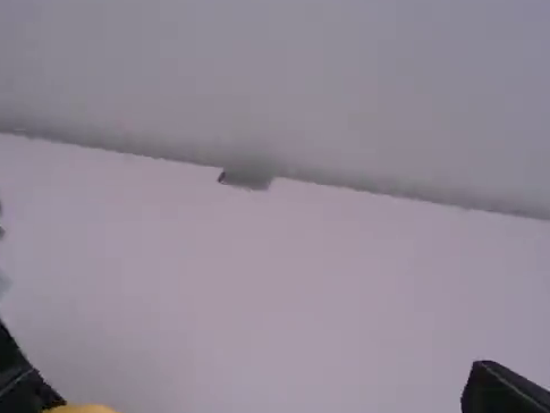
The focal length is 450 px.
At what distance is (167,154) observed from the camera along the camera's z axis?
24.48 inches

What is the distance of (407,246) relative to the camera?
0.475m

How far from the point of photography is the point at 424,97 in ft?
1.565

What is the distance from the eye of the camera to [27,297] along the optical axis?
0.422m

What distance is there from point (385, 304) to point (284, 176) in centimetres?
23.4

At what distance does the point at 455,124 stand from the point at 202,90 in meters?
0.291

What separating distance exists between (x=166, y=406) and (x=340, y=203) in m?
0.295

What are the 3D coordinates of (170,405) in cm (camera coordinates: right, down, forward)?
(-8.4, 15.9, 34.4)

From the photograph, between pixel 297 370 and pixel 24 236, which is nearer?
pixel 297 370

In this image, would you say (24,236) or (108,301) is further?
(24,236)

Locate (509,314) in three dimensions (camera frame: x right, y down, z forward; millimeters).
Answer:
(214, 99, 410)

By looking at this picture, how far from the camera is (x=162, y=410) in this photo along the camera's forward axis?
1.119 feet

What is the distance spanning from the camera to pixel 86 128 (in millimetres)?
632

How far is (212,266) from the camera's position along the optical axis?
45.4cm

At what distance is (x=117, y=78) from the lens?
56.5 cm

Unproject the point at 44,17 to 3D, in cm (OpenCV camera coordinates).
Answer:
(-28.2, -23.1, 53.7)

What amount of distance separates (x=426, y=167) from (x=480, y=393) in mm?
465

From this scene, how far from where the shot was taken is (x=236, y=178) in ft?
1.851

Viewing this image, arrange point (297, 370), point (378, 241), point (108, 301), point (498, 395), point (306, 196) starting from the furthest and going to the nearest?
1. point (306, 196)
2. point (378, 241)
3. point (108, 301)
4. point (297, 370)
5. point (498, 395)

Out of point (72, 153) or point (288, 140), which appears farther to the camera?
point (72, 153)

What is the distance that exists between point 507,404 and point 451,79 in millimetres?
434

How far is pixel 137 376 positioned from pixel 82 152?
0.363 meters

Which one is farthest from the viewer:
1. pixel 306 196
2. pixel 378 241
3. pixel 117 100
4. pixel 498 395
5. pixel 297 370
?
pixel 117 100
